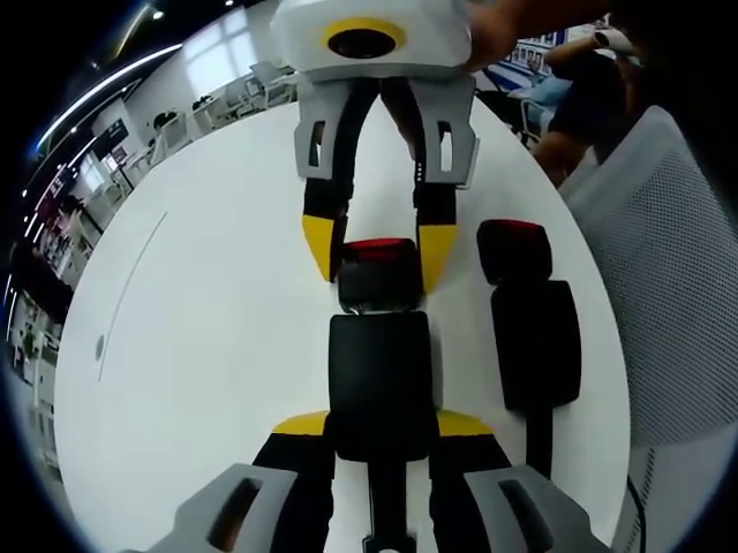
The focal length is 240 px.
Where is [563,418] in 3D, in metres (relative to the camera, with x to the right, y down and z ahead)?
(0.119, 0.081, 0.111)

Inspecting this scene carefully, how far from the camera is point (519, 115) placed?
1.13 metres

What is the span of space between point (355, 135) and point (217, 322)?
0.17 meters

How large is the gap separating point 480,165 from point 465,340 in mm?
207

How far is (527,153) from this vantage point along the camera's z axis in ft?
0.83

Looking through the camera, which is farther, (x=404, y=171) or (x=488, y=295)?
(x=404, y=171)

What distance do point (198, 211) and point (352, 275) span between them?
25.6 cm

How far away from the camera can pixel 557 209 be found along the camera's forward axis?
19.8cm

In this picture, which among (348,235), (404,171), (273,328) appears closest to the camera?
(273,328)

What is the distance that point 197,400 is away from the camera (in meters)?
0.13

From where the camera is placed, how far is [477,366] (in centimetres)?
13.6

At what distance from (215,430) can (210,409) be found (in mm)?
16

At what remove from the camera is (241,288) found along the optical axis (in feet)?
0.57

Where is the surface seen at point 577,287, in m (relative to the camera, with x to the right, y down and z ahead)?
(0.162, -0.006, 0.155)

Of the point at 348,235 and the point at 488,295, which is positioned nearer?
the point at 488,295

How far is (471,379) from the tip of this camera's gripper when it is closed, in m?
0.05

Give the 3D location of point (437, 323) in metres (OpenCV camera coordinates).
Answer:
(0.036, 0.018, 0.151)

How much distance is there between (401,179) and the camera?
0.22m

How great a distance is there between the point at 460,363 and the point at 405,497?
0.09 meters

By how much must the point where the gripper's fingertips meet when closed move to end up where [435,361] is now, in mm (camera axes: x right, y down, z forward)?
(29, -19, 24)

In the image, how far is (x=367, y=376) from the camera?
0.360 feet

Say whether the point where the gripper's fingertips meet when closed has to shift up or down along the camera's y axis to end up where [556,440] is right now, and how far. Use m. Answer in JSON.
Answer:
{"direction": "down", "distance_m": 0.035}

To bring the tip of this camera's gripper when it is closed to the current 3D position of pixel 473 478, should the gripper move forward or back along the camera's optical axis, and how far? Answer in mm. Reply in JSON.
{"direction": "back", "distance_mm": 65}

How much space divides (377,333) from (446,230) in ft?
0.23

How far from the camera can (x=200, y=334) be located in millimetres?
158

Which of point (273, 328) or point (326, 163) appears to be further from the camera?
point (273, 328)

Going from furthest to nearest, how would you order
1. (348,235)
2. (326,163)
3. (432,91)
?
1. (348,235)
2. (326,163)
3. (432,91)
